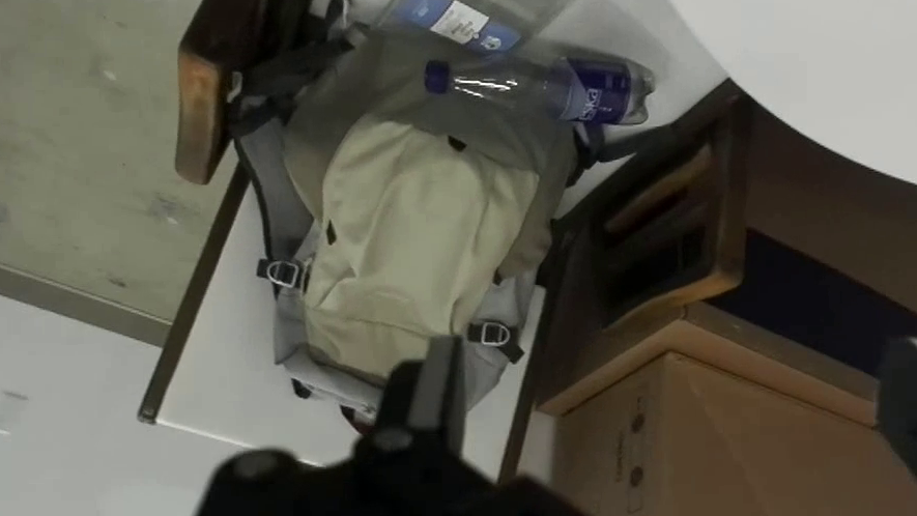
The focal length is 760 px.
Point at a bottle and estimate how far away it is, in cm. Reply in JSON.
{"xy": [592, 91], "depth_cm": 75.2}
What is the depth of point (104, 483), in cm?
243.4
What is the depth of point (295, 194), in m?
0.844
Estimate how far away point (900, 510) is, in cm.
98.3
